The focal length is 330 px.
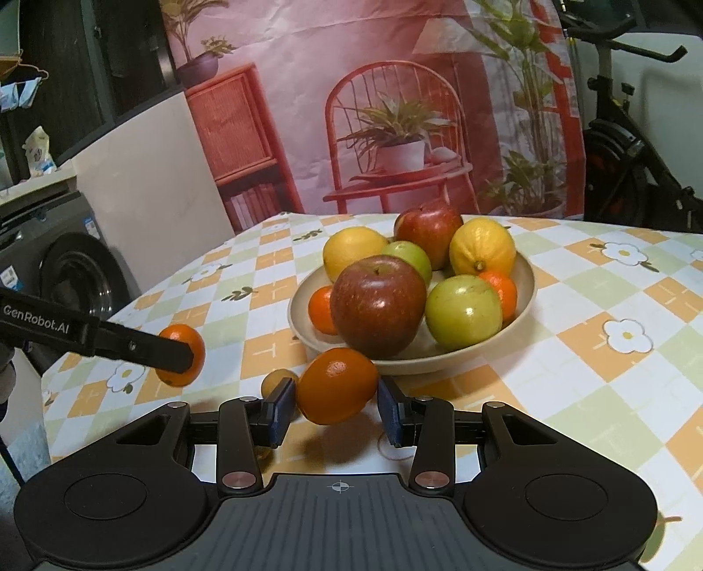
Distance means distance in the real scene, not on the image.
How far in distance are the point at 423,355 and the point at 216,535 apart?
0.183m

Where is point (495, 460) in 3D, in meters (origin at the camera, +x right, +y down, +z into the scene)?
(0.037, 0.035, 0.064)

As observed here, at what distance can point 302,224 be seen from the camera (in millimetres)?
574

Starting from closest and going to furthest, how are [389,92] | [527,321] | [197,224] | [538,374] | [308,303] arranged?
[538,374] → [527,321] → [308,303] → [389,92] → [197,224]

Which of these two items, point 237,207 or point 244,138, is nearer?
point 244,138

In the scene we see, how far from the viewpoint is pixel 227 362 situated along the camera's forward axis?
0.265m

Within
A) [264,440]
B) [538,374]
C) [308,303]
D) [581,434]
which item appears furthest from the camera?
[308,303]

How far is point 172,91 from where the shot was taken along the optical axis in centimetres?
91.2

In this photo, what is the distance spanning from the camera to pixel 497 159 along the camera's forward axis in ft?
2.813

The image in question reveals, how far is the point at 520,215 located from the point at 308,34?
0.864m

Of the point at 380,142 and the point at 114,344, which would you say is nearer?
the point at 114,344

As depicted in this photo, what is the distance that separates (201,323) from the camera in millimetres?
339

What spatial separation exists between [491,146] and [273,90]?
657 millimetres

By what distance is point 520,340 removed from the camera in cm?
19.4

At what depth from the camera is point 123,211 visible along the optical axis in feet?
3.559

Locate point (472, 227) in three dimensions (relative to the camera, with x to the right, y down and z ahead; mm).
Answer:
(103, -60, 228)

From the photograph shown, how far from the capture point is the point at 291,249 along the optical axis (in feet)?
1.533

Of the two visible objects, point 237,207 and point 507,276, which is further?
point 237,207

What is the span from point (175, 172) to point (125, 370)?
1023 millimetres

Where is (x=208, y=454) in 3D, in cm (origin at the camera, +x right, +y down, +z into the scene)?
(-7.9, 9.1, 17.7)

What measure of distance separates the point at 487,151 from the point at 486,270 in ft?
2.800

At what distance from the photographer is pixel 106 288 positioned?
1056mm

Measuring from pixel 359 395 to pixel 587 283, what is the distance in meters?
0.225
